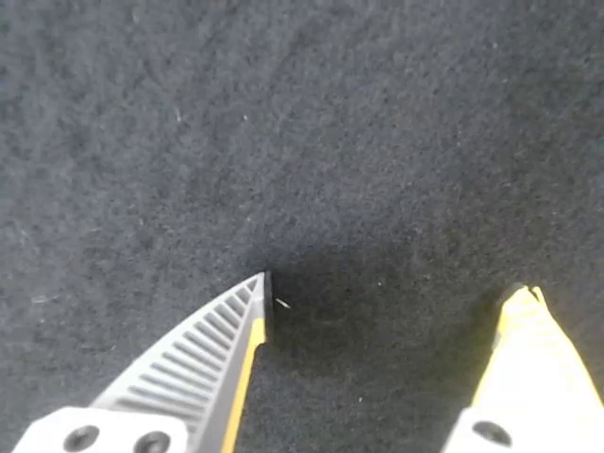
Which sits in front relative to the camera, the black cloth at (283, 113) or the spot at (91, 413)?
The spot at (91, 413)

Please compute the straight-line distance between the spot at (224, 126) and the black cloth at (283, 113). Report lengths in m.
0.014 m

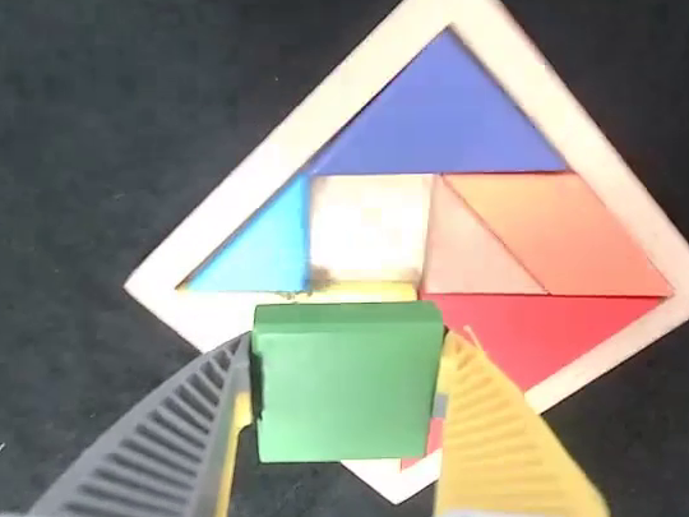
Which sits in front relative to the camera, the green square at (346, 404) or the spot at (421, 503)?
The green square at (346, 404)

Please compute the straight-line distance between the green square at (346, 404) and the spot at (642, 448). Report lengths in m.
0.132 m

